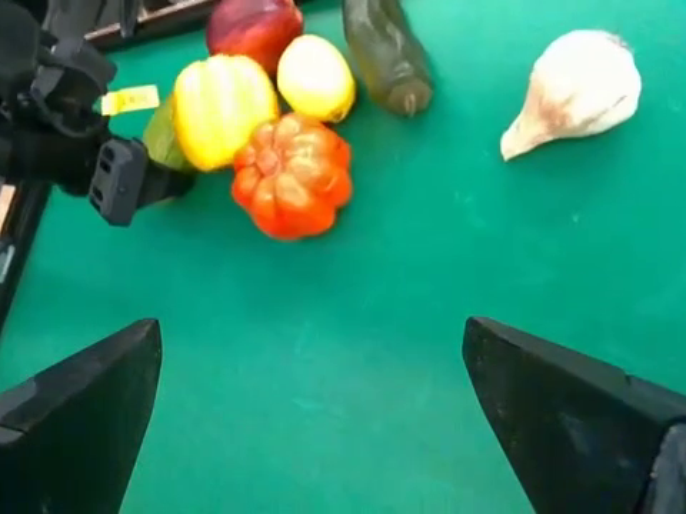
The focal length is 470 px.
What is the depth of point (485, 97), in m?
0.280
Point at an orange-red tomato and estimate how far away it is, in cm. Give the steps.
Position in the image: (292, 173)
Endpoints: (257, 225), (330, 130)
Apparent size = sqrt((330 - 257)**2 + (225 - 130)**2) = 120 px
Actual size ~ 7.5 cm
Distance from the camera = focal length * actual size / apparent size = 470 * 7.5 / 120 = 29.4 cm
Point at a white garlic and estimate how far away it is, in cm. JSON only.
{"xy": [585, 79], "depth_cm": 20.9}
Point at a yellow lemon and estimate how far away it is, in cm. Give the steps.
Position in the image: (315, 72)
Endpoints: (286, 50), (347, 111)
Apparent size = sqrt((347 - 286)**2 + (111 - 50)**2) = 86 px
Actual size ~ 6.3 cm
Distance from the camera = focal length * actual size / apparent size = 470 * 6.3 / 86 = 34.4 cm
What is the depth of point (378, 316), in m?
0.287
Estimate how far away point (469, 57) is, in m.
0.294
